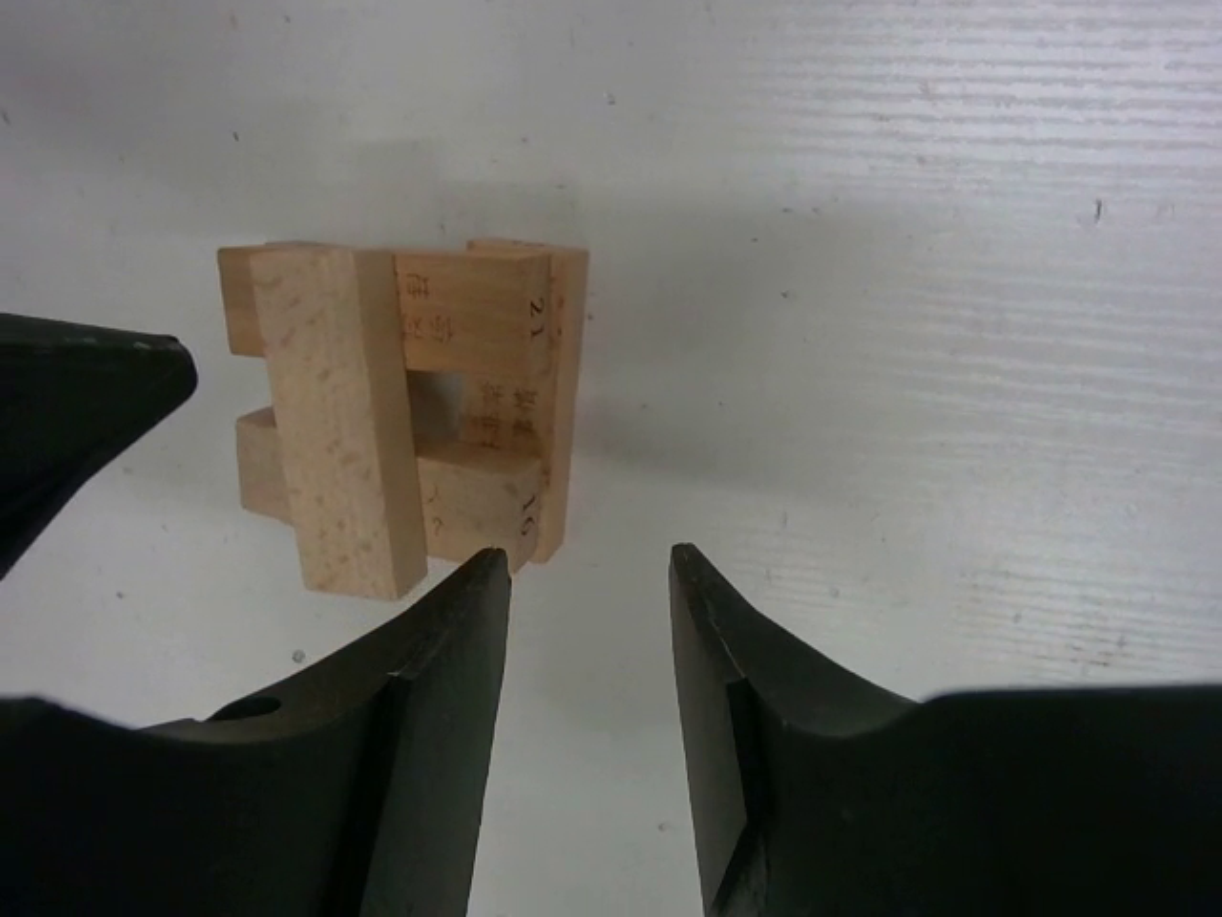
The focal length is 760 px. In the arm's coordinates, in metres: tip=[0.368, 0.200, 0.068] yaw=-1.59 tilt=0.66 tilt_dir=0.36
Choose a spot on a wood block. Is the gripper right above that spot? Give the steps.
Wood block: at (325, 297)
Going straight down, the gripper lands at: (641, 498)
Offset right in the image ≈ -0.051 m
Offset up in the image ≈ 0.051 m
Image right, in the arm's axes = (cos(yaw), sin(yaw)) = (cos(-1.59), sin(-1.59)) = (-0.019, -1.000)
Image up, in the arm's axes = (-sin(yaw), cos(yaw)) = (1.000, -0.019)
Move = offset right × image right + offset up × image up = -0.051 × (-0.019, -1.000) + 0.051 × (1.000, -0.019) = (0.052, 0.050) m
Target = tip + move = (0.368, 0.200) + (0.052, 0.050) = (0.420, 0.250) m
Length of the move = √(0.052² + 0.050²) = 0.072 m
Lined up (within 0.02 m)? 0.072 ≥ 0.02, so no
